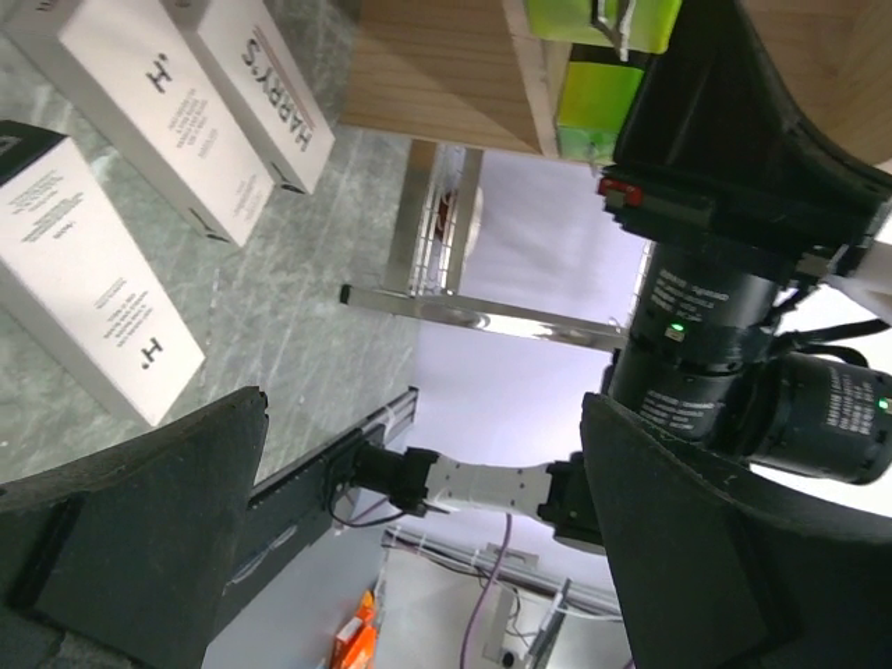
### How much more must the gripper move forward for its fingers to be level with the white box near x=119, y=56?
0.175 m

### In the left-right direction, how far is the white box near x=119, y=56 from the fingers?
left by 0.146 m

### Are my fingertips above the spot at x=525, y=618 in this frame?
yes

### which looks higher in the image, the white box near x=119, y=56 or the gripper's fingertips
the white box near x=119, y=56

